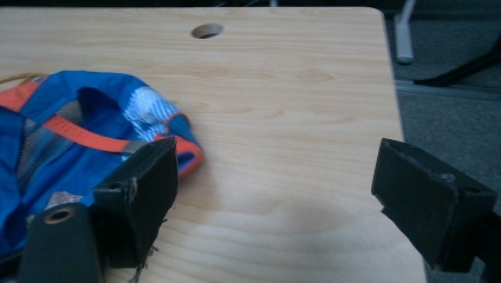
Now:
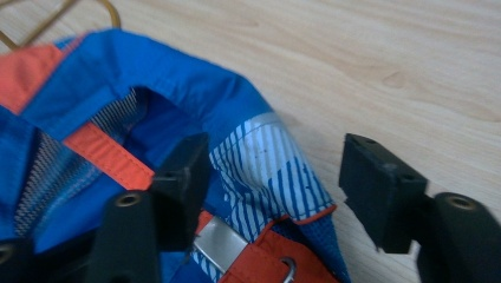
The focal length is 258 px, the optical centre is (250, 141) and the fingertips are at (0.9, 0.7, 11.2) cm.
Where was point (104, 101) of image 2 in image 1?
[64, 104]
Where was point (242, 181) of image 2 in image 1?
[141, 118]
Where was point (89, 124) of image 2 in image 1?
[56, 115]
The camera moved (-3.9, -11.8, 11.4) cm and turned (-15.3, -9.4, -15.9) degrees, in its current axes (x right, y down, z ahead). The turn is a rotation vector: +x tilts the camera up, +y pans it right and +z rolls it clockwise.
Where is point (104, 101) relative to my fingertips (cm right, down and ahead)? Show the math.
In image 1: (64, 104)
Lens distortion: small
Corrected for the turn = (64, 104) rotated by (15.3, 9.4, 15.9) degrees = (133, -9)
Disparity in y = -9 - 101 = -110 px
Pixels from centre = -9 - 141 = -150 px
Depth = (focal length * move down - pixels from centre * move ahead) / disparity = (258 * (-11.8) - (-150) * 11.4) / (-110) = (-3044.4 - (-1710)) / (-110) = -1334.4 / (-110) = 12.1 cm
Right of the camera = (x - centre x) * depth / focal length = (104 - 250) * 12.1 / 258 = -6.8 cm
Down from the camera = (y - centre y) * depth / focal length = (101 - 141) * 12.1 / 258 = -1.9 cm
From the fingertips = (right, down, depth) - fingertips = (-6.8, -1.9, 12.1) - (0.9, 0.7, 11.2) = (-7.7, -2.6, 0.9) cm
Is that point where the fingertips would close? no
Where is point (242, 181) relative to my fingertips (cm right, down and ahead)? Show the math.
In image 1: (141, 118)
Lens distortion: small
Corrected for the turn = (141, 118) rotated by (15.3, 9.4, 15.9) degrees = (202, 24)
Disparity in y = 24 - 181 = -157 px
Pixels from centre = 24 - 141 = -117 px
Depth = (focal length * move down - pixels from centre * move ahead) / disparity = (258 * (-11.8) - (-117) * 11.4) / (-157) = (-3044.4 - (-1333.8)) / (-157) = -1710.6 / (-157) = 10.9 cm
Right of the camera = (x - centre x) * depth / focal length = (242 - 250) * 10.9 / 258 = -0.3 cm
Down from the camera = (y - centre y) * depth / focal length = (181 - 141) * 10.9 / 258 = 1.7 cm
From the fingertips = (right, down, depth) - fingertips = (-0.3, 1.7, 10.9) - (0.9, 0.7, 11.2) = (-1.2, 1.0, -0.3) cm
Is that point where the fingertips would close? yes
